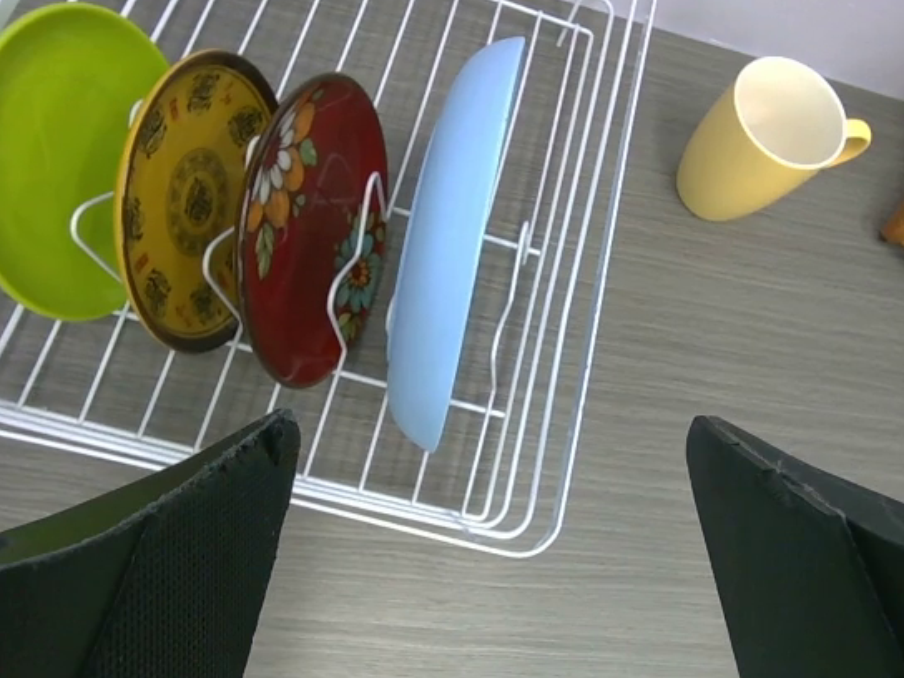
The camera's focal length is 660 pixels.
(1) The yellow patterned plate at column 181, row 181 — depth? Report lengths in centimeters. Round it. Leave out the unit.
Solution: 32
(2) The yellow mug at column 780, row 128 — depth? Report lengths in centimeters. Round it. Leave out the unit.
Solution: 44
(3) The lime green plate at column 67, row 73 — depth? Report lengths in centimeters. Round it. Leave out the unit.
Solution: 30
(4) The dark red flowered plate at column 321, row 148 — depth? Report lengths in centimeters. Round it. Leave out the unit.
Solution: 33
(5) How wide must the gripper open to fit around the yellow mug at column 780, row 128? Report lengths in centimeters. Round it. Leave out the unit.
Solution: 7
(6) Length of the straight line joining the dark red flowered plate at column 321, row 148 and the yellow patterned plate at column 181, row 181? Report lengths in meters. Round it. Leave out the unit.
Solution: 0.07
